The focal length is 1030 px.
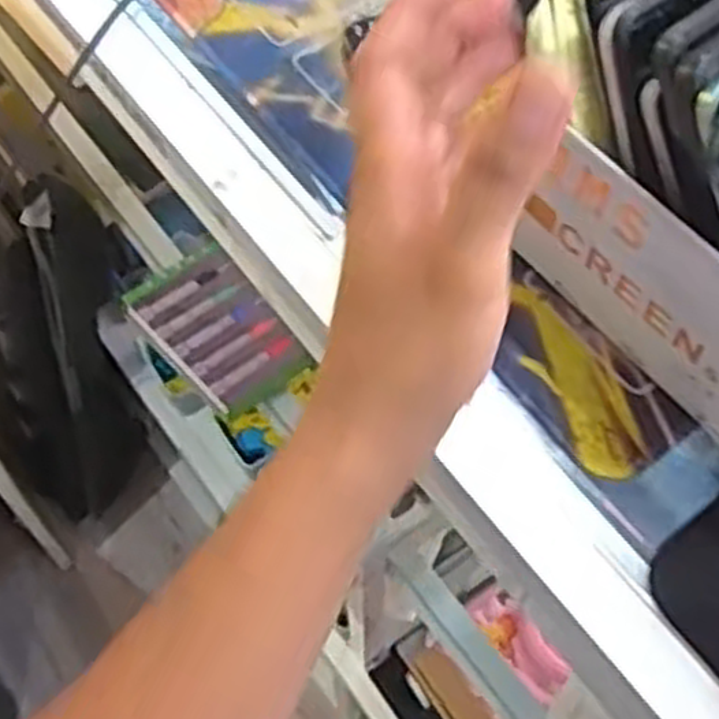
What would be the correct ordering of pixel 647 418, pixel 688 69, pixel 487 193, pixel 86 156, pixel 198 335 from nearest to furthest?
pixel 487 193
pixel 688 69
pixel 647 418
pixel 198 335
pixel 86 156

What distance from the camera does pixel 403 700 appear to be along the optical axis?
1.108 metres

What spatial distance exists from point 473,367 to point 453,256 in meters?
0.038

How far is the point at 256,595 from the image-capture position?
331mm

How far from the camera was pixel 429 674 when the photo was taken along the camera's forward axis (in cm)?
109.8

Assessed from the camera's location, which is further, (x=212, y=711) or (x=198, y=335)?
(x=198, y=335)

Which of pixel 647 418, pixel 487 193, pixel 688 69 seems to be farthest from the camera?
pixel 647 418

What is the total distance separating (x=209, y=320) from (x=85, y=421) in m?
0.381

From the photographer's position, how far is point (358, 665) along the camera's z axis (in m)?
1.115

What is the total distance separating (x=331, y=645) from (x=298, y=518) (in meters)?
0.821

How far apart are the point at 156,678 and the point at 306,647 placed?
4.9 cm

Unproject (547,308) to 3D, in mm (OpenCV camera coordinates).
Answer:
(83, -23, 451)

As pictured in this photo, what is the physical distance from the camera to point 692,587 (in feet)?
1.303

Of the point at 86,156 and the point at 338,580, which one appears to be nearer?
the point at 338,580

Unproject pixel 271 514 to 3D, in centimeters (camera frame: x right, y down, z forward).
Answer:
(-2.8, 5.0, 33.6)

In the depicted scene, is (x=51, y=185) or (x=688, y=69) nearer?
(x=688, y=69)

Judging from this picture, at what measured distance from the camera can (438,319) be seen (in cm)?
30.6

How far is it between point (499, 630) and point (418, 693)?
0.114 metres

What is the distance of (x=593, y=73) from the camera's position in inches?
14.89

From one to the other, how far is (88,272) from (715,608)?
2.768ft

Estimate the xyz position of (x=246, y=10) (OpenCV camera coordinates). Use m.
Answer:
(-0.060, -0.187, 0.543)

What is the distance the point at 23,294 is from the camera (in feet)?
3.487

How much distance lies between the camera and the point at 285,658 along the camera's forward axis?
13.24 inches
